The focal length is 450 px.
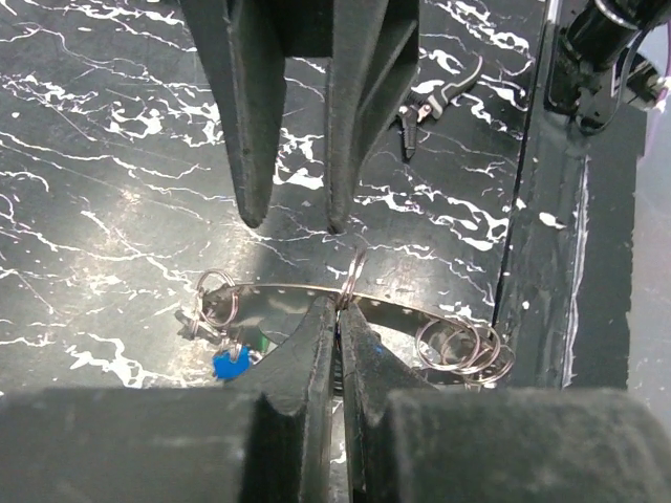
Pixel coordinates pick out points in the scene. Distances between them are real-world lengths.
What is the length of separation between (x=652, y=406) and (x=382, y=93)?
0.357m

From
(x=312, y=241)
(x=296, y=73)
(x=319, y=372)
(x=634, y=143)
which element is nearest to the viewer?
(x=319, y=372)

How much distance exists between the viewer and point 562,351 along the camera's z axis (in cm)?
36.5

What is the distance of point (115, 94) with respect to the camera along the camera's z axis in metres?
0.382

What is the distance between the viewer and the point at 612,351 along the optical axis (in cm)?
37.0

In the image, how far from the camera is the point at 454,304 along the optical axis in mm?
363

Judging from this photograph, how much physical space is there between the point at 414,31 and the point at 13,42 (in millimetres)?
384

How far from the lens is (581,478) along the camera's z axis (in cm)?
2.9

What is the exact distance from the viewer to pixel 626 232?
0.420 m

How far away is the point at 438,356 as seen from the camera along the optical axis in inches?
13.53

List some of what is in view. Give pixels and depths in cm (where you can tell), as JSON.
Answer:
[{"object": "keyring", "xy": [352, 275]}, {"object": "strip", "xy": [264, 299], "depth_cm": 33.3}, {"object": "blue key", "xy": [229, 363], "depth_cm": 31.2}]

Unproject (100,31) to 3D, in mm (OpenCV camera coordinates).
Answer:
(-209, -195, 403)

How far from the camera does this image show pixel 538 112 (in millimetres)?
461

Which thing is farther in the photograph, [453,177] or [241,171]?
[453,177]

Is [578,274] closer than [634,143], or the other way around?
[578,274]

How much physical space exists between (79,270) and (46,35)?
8.75 inches

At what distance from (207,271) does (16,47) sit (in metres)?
0.258

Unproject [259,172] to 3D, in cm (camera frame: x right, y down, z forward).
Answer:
(-2.7, -2.8, 16.1)
